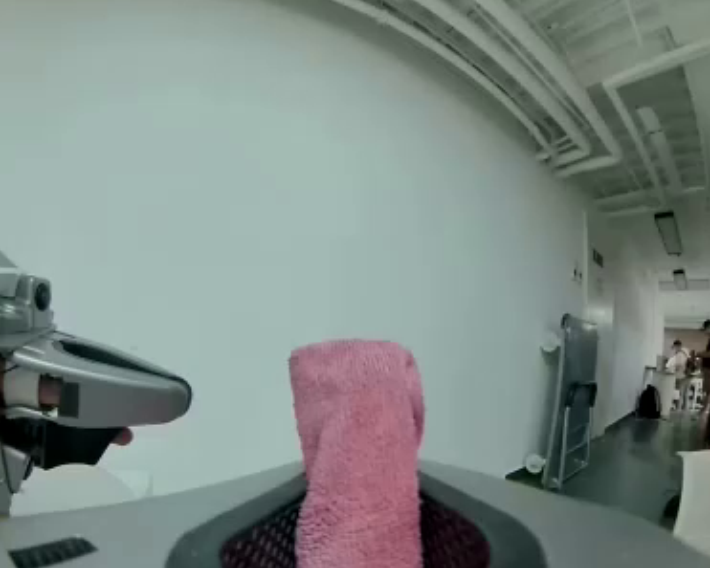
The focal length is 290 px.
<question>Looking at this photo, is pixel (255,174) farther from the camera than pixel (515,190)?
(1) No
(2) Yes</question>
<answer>(1)</answer>
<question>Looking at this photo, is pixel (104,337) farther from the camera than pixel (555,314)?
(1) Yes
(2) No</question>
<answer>(2)</answer>
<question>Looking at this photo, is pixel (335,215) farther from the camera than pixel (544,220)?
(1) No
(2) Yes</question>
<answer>(1)</answer>
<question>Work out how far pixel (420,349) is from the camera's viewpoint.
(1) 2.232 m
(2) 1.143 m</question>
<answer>(2)</answer>
